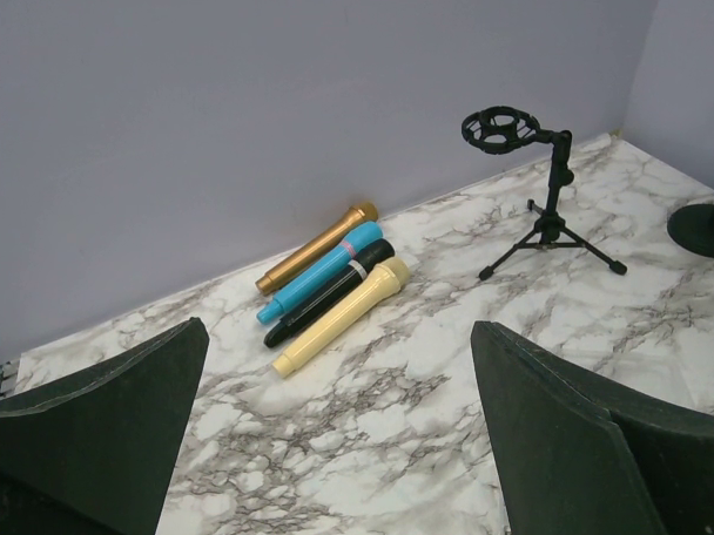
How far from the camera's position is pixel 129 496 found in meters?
0.100

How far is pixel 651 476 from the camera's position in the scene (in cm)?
5.9

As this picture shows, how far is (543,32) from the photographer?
28.03 inches

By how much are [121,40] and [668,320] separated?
0.736m

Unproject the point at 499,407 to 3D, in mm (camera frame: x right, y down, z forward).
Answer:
(38, 38, 122)

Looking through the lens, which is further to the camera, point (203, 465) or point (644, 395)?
point (203, 465)

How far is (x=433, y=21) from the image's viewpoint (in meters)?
0.635

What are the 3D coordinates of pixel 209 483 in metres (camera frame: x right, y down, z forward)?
(-0.166, 0.243, 0.510)

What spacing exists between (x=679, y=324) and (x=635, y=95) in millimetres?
502

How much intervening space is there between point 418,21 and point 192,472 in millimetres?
641

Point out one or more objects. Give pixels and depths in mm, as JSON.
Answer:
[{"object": "microphones", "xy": [335, 317], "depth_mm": 616}]

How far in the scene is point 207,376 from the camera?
61.7 cm

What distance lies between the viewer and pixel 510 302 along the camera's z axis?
0.634m

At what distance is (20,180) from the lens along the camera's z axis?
0.559 metres

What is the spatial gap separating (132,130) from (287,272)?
0.915 ft

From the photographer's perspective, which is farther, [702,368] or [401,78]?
[401,78]

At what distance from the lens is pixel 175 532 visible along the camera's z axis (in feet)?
1.567

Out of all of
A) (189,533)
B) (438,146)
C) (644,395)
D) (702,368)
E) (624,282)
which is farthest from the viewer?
(438,146)
